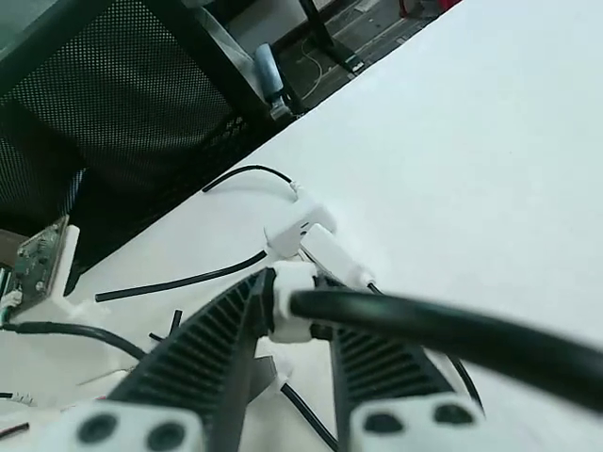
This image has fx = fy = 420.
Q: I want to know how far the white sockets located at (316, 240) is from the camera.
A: 29.7cm
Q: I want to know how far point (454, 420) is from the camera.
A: 7.6cm
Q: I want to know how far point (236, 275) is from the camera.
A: 35.0cm
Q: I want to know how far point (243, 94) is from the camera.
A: 69.8cm
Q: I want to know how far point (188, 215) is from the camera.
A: 43.4cm
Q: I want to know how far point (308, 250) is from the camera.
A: 29.7cm
